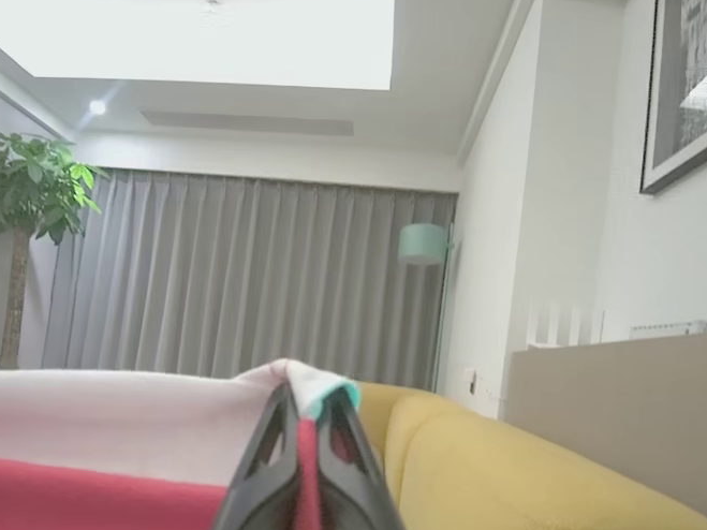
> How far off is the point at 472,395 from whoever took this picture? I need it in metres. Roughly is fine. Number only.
2.31
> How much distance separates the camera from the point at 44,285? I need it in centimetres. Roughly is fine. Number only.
391
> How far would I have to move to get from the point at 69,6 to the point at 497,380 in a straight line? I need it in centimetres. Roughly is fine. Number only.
271
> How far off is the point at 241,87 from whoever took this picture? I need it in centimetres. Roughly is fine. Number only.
354
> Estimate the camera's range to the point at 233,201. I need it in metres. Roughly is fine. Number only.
4.13
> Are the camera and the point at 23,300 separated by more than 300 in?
No
